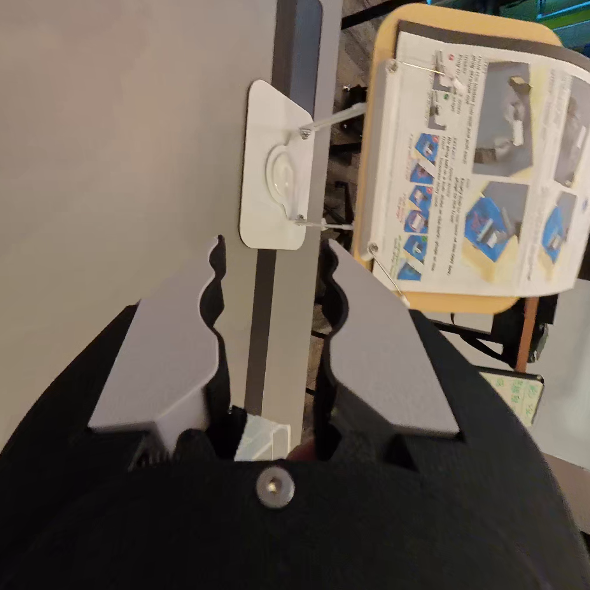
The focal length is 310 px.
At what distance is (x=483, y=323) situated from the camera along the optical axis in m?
3.95

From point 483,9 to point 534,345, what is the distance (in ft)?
17.18

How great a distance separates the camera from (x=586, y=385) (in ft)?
12.10

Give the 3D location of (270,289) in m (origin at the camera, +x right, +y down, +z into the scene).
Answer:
(-0.044, -0.012, 0.505)

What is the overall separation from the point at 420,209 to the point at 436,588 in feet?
1.24

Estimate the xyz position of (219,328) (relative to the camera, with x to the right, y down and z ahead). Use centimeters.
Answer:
(-10.7, 4.3, 42.5)

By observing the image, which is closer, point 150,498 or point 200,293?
point 150,498

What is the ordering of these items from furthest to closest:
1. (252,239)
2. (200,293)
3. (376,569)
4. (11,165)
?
(252,239), (11,165), (200,293), (376,569)

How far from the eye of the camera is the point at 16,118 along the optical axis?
8.15 inches

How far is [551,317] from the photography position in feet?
4.38

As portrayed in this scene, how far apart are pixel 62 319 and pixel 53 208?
9.5 centimetres

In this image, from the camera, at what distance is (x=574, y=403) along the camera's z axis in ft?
12.36

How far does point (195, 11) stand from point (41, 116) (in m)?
0.21

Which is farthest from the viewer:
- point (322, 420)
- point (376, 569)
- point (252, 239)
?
point (252, 239)

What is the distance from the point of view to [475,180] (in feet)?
1.25

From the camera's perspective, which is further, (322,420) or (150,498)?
(322,420)

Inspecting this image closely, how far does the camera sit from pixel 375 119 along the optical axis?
1.097 feet

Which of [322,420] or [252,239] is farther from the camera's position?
[252,239]

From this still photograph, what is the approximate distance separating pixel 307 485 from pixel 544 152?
0.50 metres

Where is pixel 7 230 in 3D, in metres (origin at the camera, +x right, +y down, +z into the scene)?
(-0.219, -0.049, 0.217)

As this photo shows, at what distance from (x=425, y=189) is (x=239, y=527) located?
0.39 m

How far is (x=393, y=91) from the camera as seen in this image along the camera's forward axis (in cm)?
32.2

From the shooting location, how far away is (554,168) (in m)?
0.41
